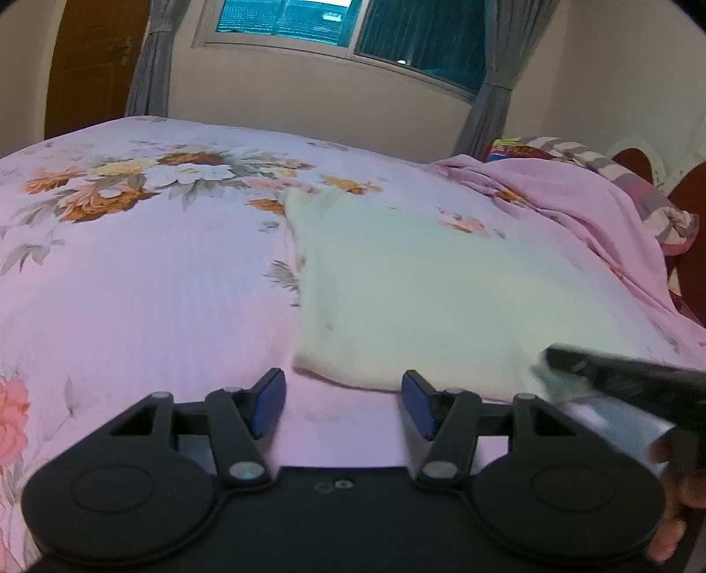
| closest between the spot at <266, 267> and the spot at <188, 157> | the spot at <266, 267> |
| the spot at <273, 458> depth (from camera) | 11.6 centimetres |
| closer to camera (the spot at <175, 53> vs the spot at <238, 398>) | the spot at <238, 398> |
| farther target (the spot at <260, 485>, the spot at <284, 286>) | the spot at <284, 286> |
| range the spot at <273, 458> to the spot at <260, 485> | 6.5 centimetres |
